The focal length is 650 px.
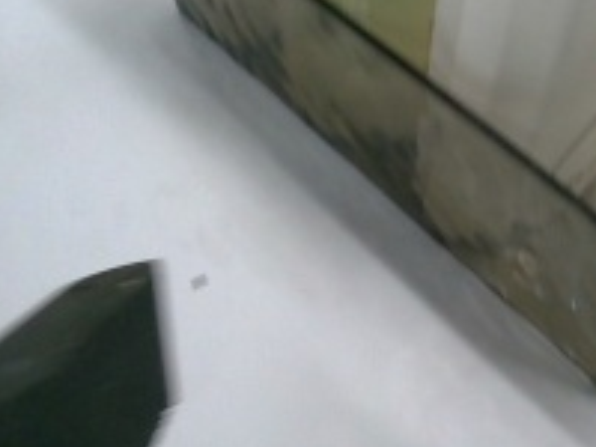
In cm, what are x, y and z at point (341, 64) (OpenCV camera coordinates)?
(1.4, -5.0, 20.8)

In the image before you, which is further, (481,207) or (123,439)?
(481,207)

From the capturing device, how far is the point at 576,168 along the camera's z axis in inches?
8.10

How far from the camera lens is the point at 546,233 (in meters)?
0.169

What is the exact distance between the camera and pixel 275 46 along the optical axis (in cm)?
24.3

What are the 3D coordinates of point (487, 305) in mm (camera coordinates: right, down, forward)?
(67, 29, 220)

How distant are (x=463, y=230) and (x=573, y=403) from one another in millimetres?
68

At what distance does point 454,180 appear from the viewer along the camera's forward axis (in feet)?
0.635

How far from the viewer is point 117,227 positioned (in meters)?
0.255

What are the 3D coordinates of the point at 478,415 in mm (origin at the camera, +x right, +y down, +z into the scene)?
(58, 63, 202)

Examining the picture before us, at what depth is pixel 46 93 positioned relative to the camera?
293 mm

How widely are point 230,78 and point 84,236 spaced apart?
89mm

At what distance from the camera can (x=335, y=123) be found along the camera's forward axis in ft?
0.798

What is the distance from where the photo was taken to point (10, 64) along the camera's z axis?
0.999 feet

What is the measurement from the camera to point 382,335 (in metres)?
0.220

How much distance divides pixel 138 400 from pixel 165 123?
20.8 centimetres

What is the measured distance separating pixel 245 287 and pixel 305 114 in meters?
0.074

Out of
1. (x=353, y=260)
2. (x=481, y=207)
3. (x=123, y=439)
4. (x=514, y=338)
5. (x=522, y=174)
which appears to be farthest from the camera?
(x=353, y=260)

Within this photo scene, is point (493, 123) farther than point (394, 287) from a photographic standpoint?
No

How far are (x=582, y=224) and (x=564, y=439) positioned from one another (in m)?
0.083

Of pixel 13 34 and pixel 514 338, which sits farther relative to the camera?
pixel 13 34

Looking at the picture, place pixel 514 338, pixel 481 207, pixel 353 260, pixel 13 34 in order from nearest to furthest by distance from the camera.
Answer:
pixel 481 207
pixel 514 338
pixel 353 260
pixel 13 34

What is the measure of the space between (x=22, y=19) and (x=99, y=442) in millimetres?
285
